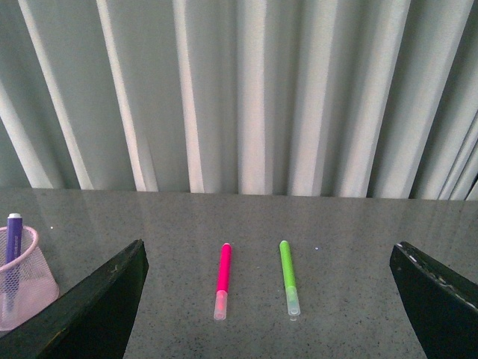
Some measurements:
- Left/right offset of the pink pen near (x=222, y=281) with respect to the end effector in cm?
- Left by 3.2 centimeters.
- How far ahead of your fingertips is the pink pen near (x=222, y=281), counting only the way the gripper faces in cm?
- About 21.9 centimeters.
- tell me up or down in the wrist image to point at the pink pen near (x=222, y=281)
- Down.
